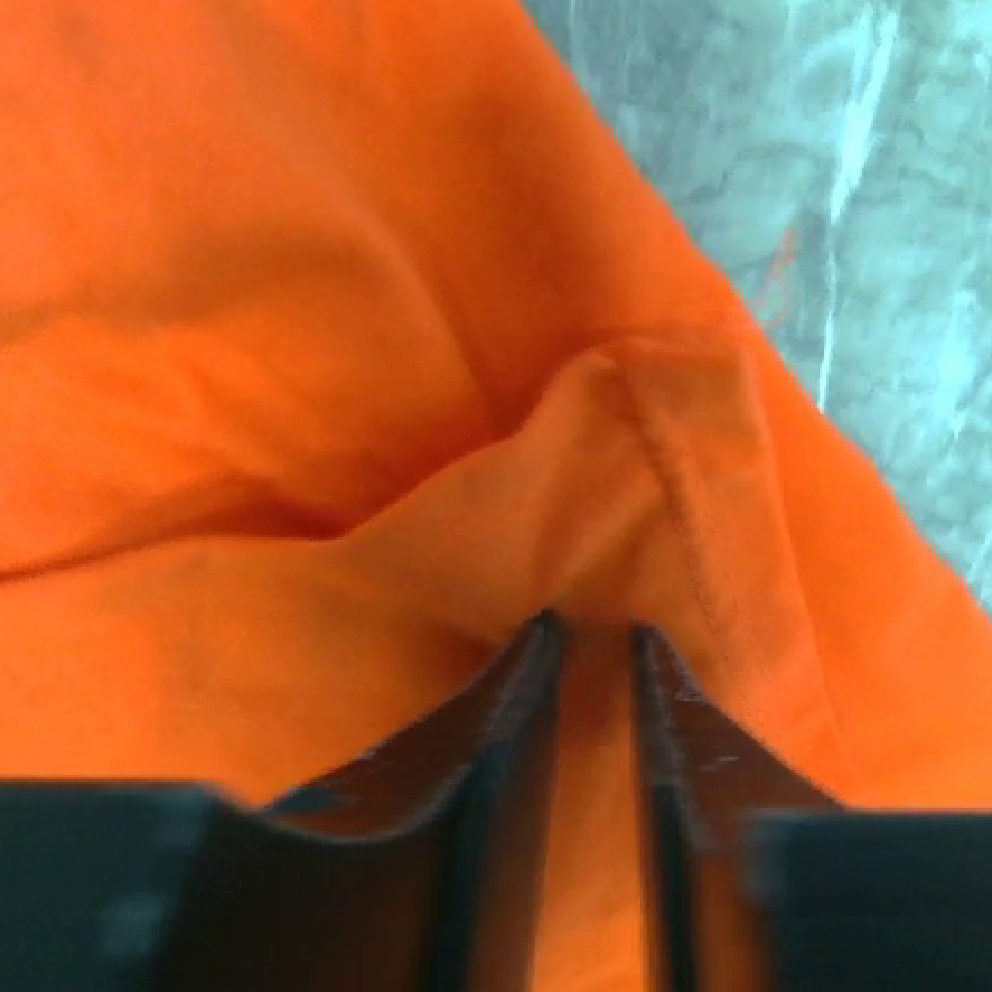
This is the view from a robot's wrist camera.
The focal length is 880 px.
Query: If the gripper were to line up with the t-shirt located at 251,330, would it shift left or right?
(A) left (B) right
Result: (A) left
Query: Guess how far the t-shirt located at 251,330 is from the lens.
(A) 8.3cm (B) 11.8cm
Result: (B) 11.8cm
